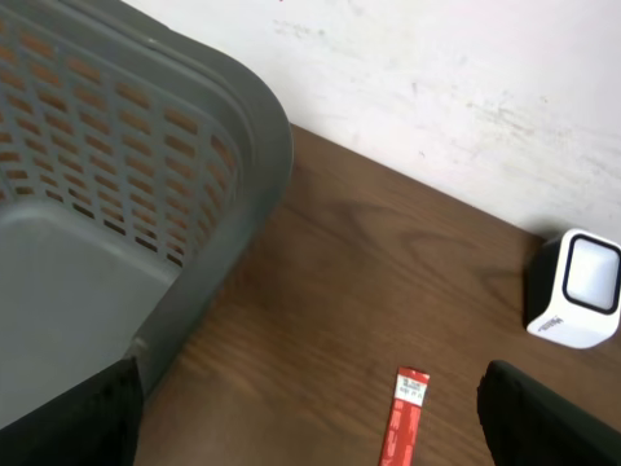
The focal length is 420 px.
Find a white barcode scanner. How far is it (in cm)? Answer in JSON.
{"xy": [575, 276], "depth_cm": 48.6}
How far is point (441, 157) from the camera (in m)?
0.558
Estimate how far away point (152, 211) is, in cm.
36.4
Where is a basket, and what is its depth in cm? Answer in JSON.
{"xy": [92, 137], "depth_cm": 32.2}
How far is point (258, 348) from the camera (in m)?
0.437
